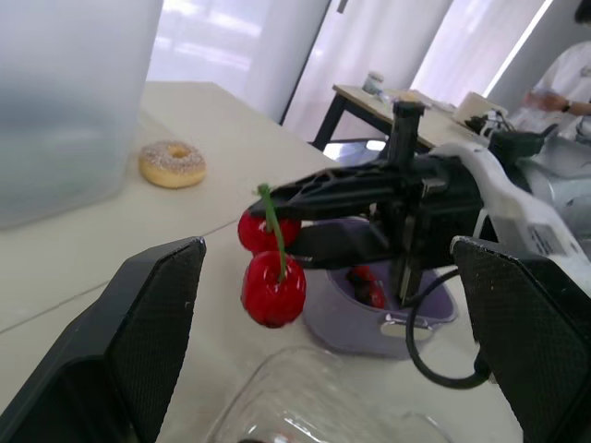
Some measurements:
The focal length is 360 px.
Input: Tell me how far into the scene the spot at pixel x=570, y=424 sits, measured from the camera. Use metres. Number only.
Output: 0.061
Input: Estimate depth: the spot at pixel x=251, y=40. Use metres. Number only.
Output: 1.035
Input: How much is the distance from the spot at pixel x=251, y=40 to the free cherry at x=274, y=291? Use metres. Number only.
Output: 1.057
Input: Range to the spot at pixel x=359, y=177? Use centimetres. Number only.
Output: 16.4
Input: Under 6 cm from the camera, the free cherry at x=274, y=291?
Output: no
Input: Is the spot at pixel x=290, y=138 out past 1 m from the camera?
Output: no
